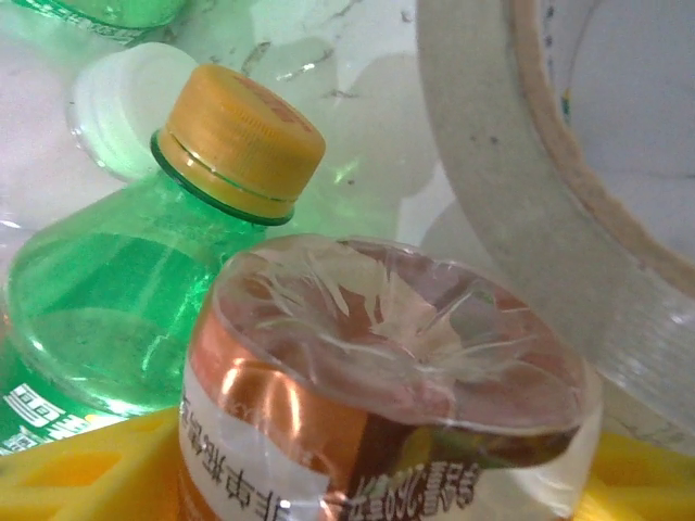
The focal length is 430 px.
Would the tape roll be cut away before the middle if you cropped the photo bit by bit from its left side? no
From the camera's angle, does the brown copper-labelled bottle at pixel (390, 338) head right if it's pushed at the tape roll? yes
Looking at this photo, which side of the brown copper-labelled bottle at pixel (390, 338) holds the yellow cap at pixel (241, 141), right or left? left
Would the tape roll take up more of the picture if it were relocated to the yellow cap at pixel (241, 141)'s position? no
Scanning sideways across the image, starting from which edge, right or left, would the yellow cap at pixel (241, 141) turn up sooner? left
